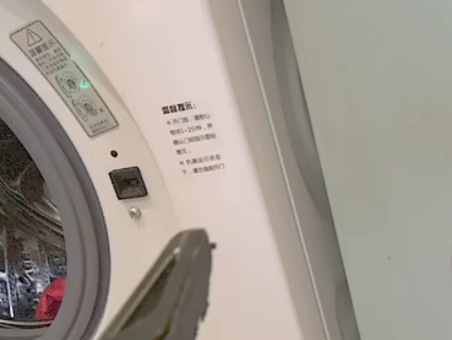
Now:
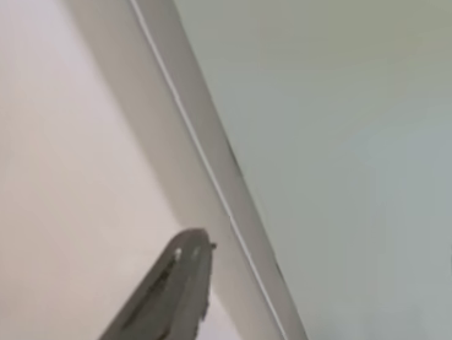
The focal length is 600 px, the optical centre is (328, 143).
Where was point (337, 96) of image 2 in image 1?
[427, 286]
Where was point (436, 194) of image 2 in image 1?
out of view
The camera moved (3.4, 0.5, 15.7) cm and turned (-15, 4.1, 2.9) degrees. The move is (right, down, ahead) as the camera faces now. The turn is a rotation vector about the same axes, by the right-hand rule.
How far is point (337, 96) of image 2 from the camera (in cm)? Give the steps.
Match in image 1: (427, 286)
Lens distortion: small
Corrected for the turn = (427, 286) rotated by (15, -4.1, -2.9) degrees = (384, 122)
Parallax in x = 384 − 337 = 47 px
Pixels from centre = 384 − 328 = 56 px
Depth = (focal length × move right − pixels from centre × move ahead) / parallax = (600 × 3.4 − 56 × 15.7) / 47 = (2040 − 879.2) / 47 = 1160.8 / 47 = 24.7 cm
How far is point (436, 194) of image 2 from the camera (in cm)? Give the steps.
Match in image 1: out of view, so can't triangulate
Depth by eye ≈ 28.3 cm
